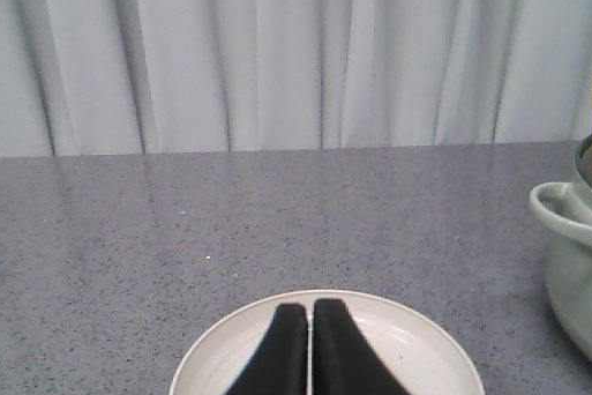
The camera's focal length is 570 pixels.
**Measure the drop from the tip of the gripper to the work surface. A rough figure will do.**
I'd estimate 21 cm.

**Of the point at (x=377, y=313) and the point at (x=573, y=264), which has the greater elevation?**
It's the point at (x=573, y=264).

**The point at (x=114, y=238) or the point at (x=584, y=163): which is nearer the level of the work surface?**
It's the point at (x=114, y=238).

